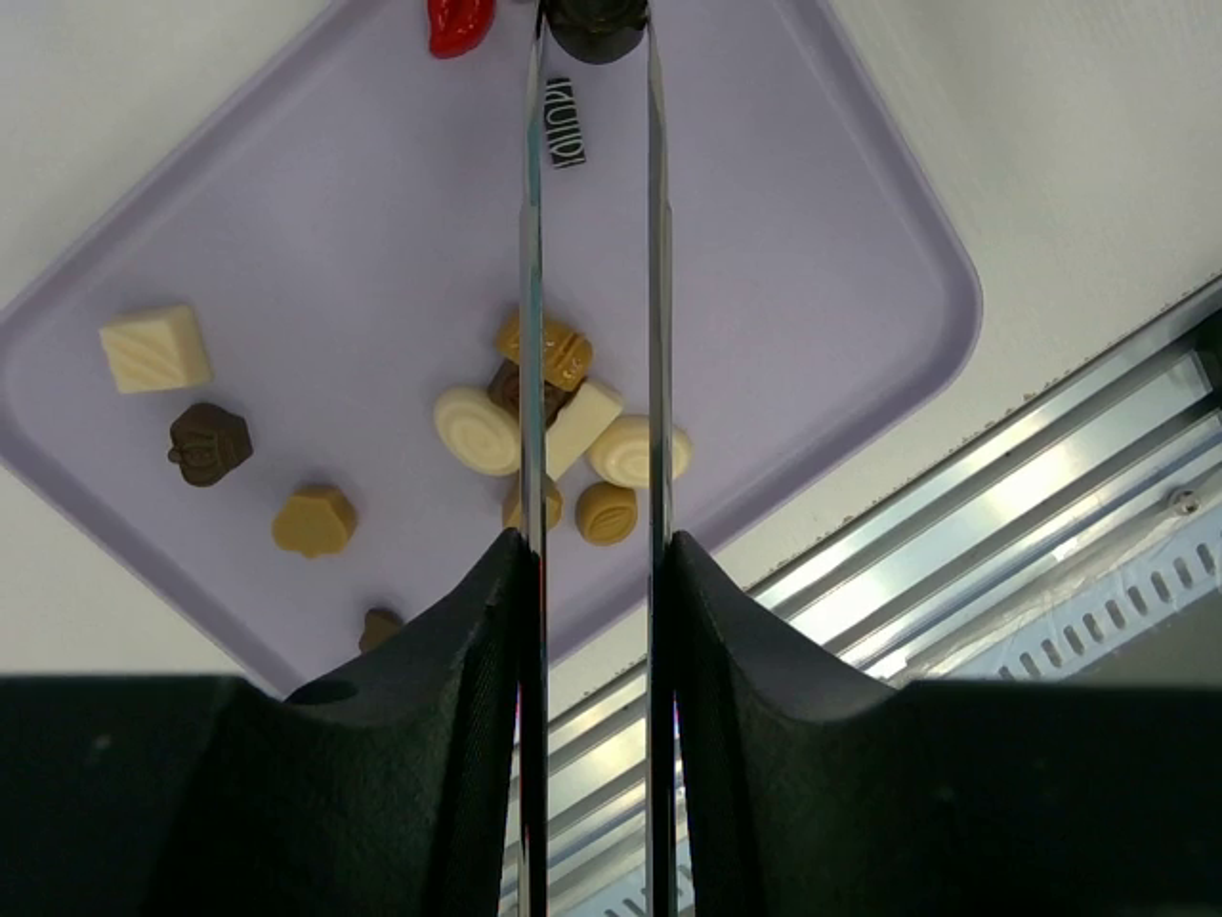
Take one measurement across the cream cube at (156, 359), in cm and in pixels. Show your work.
True span ≈ 2.6 cm
Edges: (146, 312), (163, 391)
Apparent span = √((163 - 146)² + (391 - 312)²) = 81 px
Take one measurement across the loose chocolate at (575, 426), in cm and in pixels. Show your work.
True span ≈ 3.2 cm
Edges: (546, 459), (609, 391)
Apparent span = √((609 - 546)² + (459 - 391)²) = 93 px
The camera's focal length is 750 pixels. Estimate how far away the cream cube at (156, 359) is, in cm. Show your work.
Depth = focal length × true span / apparent span = 750 × 2.6 / 81 = 24.1 cm
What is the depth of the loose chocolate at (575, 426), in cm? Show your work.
Depth = focal length × true span / apparent span = 750 × 3.2 / 93 = 25.8 cm
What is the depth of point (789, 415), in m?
0.283
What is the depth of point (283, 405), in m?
0.267
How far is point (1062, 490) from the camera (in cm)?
30.6
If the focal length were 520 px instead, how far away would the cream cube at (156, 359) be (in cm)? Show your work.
Depth = focal length × true span / apparent span = 520 × 2.6 / 81 = 16.7 cm
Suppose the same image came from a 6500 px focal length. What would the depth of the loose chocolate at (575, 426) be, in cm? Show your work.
Depth = focal length × true span / apparent span = 6500 × 3.2 / 93 = 223.7 cm
